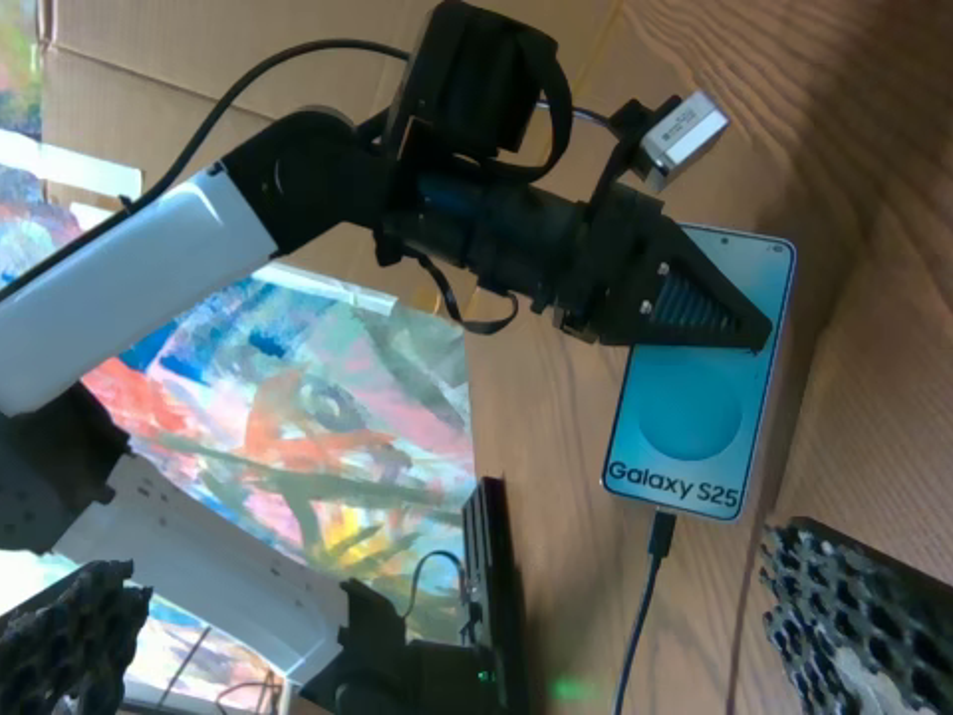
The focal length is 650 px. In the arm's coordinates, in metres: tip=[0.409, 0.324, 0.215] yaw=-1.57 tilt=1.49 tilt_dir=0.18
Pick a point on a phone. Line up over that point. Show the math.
Phone: at (695, 388)
Going straight down, the gripper lands: right of the image
Error right in the image ≈ -0.056 m
Error up in the image ≈ 0.195 m
Image right, in the arm's axes = (cos(yaw), sin(yaw)) = (cos(-1.57), sin(-1.57)) = (0.001, -1.000)
Image up, in the arm's axes = (-sin(yaw), cos(yaw)) = (1.000, 0.001)
Move = error right × image right + error up × image up = -0.056 × (0.001, -1.000) + 0.195 × (1.000, 0.001) = (0.195, 0.056) m
Goal = tip + move = (0.409, 0.324) + (0.195, 0.056) = (0.604, 0.380) m
Length of the move = √(0.195² + 0.056²) = 0.203 m
Lined up before the move (within 0.02 m)? 0.203 ≥ 0.02, so no
